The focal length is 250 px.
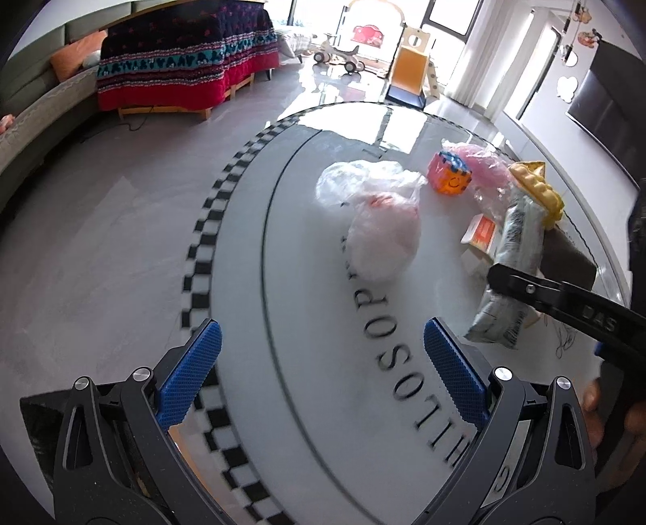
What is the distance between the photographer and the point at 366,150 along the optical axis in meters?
0.272

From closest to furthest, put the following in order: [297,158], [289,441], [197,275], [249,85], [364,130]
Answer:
1. [289,441]
2. [197,275]
3. [297,158]
4. [364,130]
5. [249,85]

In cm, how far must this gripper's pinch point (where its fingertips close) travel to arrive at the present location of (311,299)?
2.4

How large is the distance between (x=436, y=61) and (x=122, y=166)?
3.447 meters

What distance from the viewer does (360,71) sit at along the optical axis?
2116 mm

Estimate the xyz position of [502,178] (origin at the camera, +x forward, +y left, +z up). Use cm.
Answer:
(22.1, -20.6, 9.2)

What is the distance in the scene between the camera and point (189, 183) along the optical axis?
742 mm

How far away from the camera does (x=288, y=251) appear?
0.168 metres

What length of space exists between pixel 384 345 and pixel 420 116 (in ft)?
1.499

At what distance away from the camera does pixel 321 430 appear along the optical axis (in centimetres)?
10.8

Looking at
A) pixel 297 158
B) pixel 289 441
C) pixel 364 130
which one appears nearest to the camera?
pixel 289 441

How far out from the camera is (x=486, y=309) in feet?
0.454

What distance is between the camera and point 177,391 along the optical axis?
0.211 feet

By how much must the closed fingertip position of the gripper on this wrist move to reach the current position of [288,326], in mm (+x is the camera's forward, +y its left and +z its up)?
(8, 20, -5)

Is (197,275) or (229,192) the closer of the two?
(197,275)

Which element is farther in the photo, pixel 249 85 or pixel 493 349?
pixel 249 85

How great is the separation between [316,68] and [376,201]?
2605mm

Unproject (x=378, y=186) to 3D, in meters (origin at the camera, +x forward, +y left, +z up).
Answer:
(0.163, -0.037, 0.049)

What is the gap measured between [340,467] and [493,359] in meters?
0.139

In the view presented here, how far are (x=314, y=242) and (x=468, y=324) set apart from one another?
0.444 ft

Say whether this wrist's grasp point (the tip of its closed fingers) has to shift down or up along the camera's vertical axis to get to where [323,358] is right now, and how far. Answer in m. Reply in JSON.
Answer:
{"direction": "down", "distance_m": 0.021}

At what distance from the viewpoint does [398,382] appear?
13.1 cm

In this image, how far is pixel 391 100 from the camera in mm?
1702

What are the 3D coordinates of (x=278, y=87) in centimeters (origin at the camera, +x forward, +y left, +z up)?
(142.1, 31.7, 120.1)

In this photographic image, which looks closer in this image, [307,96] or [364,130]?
[364,130]

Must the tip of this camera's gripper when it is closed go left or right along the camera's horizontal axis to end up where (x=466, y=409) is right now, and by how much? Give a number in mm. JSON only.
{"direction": "right", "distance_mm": 50}

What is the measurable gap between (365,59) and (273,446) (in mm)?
3149
